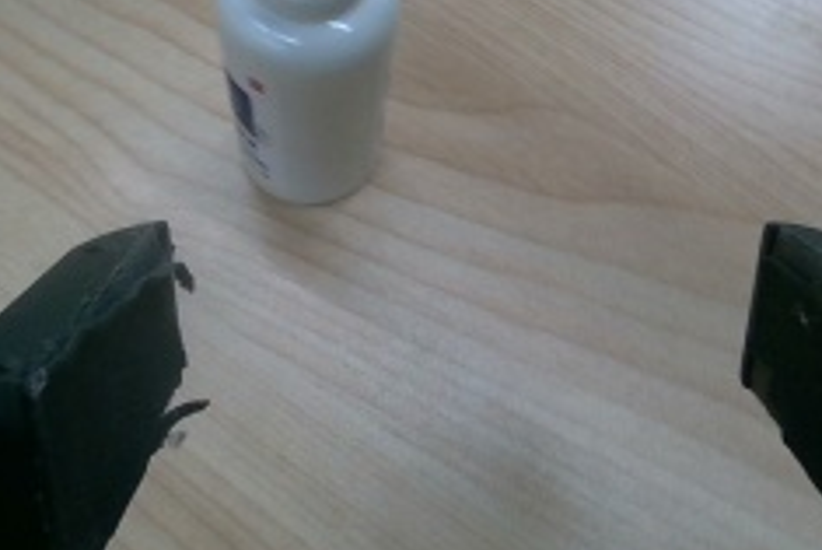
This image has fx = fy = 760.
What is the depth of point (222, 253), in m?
0.156
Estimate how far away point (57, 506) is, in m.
0.064
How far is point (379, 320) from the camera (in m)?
0.152
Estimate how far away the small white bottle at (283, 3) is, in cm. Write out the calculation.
Physical size ≈ 2.9 cm
Opposite edges: (218, 3), (397, 3)
Size in the image = 397 - 218 = 179 px
Depth = focal length · physical size / size in the image = 760 · 2.9 / 179 = 12.3 cm
